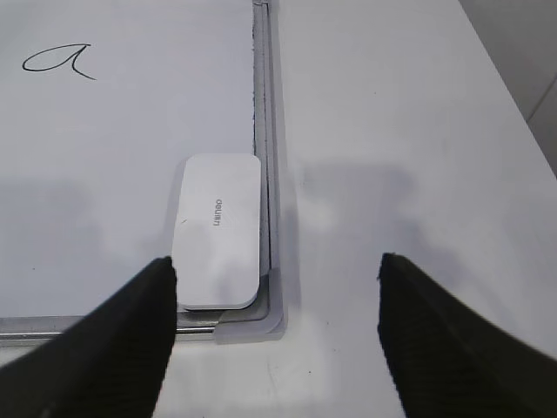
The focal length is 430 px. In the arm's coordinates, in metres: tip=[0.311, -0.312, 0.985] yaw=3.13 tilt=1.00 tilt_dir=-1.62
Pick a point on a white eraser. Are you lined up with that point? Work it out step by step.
White eraser: pixel (219, 230)
Spot straight below the gripper: (256, 388)
Offset right in the image ≈ -0.028 m
Offset up in the image ≈ 0.098 m
Image right, in the arm's axes = (cos(yaw), sin(yaw)) = (cos(3.13), sin(3.13)) = (-1.000, 0.012)
Image up, in the arm's axes = (-sin(yaw), cos(yaw)) = (-0.012, -1.000)
Move = offset right * image right + offset up * image up = -0.028 * (-1.000, 0.012) + 0.098 * (-0.012, -1.000) = (0.027, -0.098) m
Target = tip + move = (0.311, -0.312) + (0.027, -0.098) = (0.338, -0.410) m
Length of the move = sqrt(0.027^2 + (-0.098)^2) = 0.102 m
Lined up (within 0.02 m)? 0.102 >= 0.02, so no
